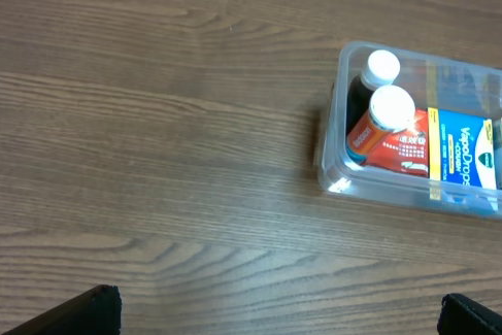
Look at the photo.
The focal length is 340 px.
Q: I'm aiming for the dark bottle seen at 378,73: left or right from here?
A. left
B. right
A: B
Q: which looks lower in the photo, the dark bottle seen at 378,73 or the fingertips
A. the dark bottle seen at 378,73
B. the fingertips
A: B
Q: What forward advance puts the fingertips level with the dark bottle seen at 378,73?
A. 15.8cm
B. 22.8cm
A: B
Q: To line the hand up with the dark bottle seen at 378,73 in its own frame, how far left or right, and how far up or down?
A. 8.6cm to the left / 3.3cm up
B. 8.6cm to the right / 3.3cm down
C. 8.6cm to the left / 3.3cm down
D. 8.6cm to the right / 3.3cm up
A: D
